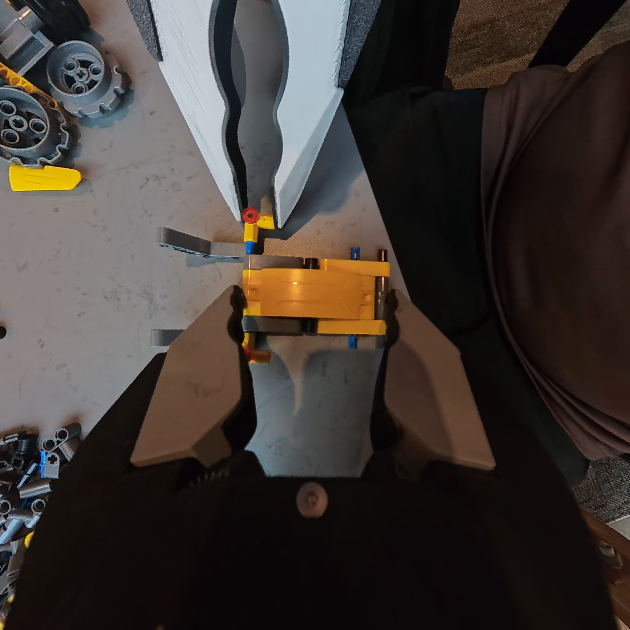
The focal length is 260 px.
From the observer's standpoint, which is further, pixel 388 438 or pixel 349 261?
pixel 349 261

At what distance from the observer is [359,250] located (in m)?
0.146

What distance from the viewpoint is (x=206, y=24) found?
8.9 centimetres

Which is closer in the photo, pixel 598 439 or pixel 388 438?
pixel 388 438

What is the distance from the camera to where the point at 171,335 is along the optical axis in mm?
127

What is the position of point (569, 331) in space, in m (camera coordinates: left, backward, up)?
(-0.189, -0.197, -0.012)

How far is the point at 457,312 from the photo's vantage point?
0.825 ft

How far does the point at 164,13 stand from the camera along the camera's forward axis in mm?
88

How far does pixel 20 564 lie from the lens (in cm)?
13.3

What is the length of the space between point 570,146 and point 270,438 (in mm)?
289

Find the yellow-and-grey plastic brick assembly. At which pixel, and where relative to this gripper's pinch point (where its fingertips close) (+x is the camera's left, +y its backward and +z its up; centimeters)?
(308, 296), offset (0.3, 2.1, -0.6)

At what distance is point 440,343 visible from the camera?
3.69 inches

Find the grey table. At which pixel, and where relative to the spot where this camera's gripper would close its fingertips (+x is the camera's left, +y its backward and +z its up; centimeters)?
(102, 279), offset (12.1, 0.1, 0.5)

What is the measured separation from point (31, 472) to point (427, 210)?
0.332 m

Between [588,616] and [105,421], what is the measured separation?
0.101 m

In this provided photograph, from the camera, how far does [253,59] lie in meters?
0.156

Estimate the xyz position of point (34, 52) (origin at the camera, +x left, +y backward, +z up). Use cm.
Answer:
(15.9, -15.0, 14.9)

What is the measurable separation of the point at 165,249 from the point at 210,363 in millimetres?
100

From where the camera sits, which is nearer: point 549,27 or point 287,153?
point 287,153
